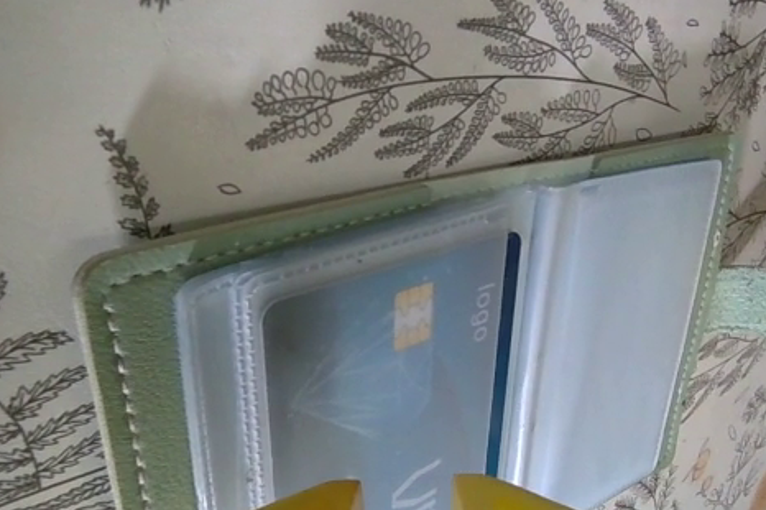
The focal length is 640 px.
In the image, the sideways direction away from the sage-green cover at pixel <130, 285> for the gripper is right.
Carrying the sage-green cover at pixel <130, 285> to the blue credit card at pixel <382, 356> means a horizontal move to the right in the frame.
